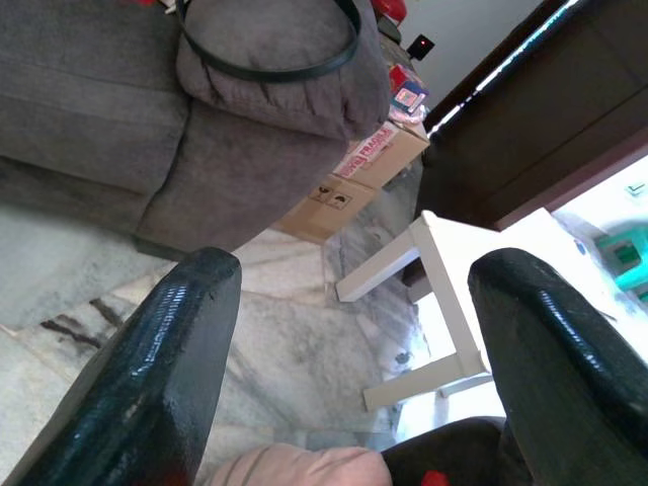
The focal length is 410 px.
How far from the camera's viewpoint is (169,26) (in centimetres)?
54.1

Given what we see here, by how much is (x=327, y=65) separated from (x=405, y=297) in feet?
2.927

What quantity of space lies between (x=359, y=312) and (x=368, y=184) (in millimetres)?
355

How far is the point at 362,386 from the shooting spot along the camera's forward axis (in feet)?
3.295

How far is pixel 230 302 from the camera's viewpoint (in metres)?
0.095

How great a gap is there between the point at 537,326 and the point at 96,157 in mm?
616

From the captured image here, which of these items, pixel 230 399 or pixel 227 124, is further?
pixel 230 399

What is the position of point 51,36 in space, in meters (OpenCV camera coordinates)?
(-0.316, -0.236, 0.471)

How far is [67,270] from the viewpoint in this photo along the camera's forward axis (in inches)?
29.76

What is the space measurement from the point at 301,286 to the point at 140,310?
0.984 m

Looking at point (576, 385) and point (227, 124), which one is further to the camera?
point (227, 124)

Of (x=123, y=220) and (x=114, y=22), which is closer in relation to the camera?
(x=114, y=22)

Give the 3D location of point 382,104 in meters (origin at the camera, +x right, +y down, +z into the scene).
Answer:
(0.076, -0.185, 0.551)

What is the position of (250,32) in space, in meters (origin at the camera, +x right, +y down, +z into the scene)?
(-0.088, -0.246, 0.481)

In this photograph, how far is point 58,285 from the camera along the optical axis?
735mm

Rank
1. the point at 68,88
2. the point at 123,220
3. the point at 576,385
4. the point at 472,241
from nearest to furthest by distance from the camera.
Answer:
1. the point at 576,385
2. the point at 68,88
3. the point at 123,220
4. the point at 472,241

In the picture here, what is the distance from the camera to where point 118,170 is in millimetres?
588

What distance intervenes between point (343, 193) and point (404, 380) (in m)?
0.453

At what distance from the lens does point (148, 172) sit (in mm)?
603

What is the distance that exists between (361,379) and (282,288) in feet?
0.981

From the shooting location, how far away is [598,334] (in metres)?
0.064

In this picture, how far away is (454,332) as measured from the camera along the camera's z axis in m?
0.788

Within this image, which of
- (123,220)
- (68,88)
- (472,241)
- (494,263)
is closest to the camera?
(494,263)
